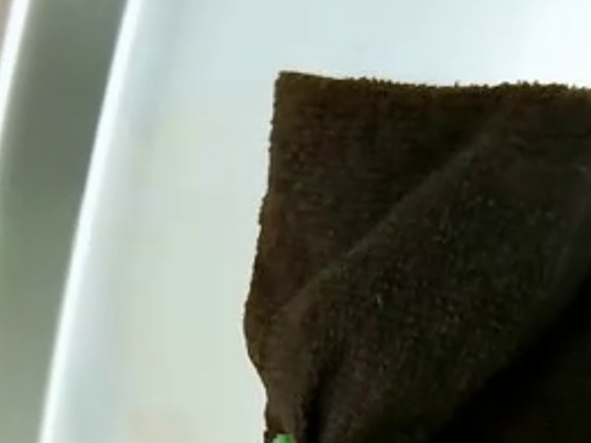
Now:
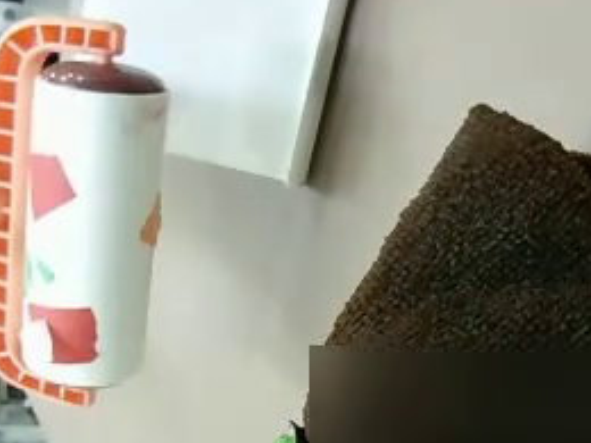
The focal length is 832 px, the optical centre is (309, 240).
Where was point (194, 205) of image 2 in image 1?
out of view
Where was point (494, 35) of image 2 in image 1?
out of view
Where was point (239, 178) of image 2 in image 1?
out of view
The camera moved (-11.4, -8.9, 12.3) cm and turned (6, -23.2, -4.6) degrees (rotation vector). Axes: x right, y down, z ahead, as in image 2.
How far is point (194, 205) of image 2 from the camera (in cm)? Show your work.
In image 1: out of view, so can't triangulate
Depth ≈ 45.9 cm
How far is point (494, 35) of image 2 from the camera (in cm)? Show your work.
In image 1: out of view, so can't triangulate
Depth ≈ 26.6 cm
